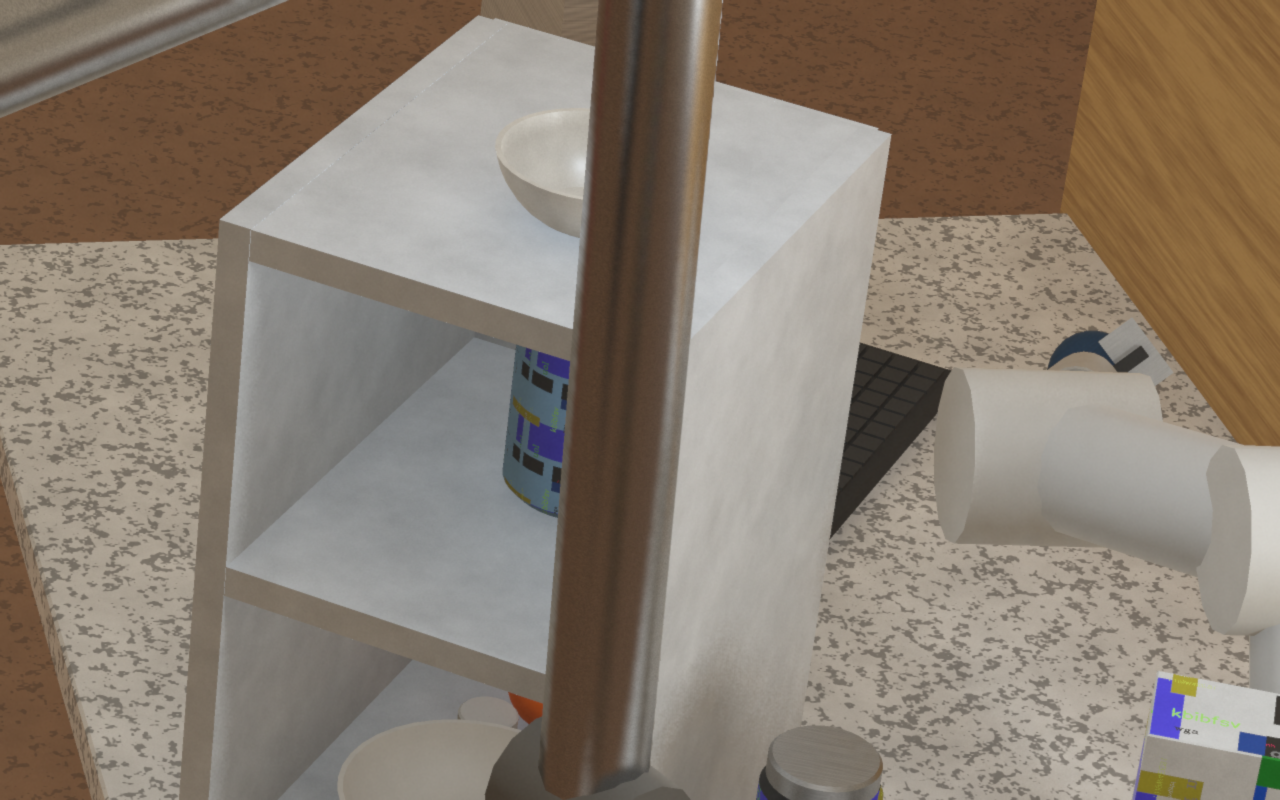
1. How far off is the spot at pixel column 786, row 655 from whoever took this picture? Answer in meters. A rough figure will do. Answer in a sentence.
Along the camera's viewing axis, the spot at pixel column 786, row 655 is 2.5 m out.
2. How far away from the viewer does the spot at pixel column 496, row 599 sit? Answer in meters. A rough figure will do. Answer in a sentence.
The spot at pixel column 496, row 599 appears at a camera distance of 2.3 m.
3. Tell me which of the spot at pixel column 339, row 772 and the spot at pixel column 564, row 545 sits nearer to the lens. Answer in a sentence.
From the camera's viewpoint, the closer of the spot at pixel column 339, row 772 and the spot at pixel column 564, row 545 is the spot at pixel column 564, row 545.
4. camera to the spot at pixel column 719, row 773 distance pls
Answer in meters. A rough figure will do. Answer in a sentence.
The spot at pixel column 719, row 773 is at a depth of 2.4 m.
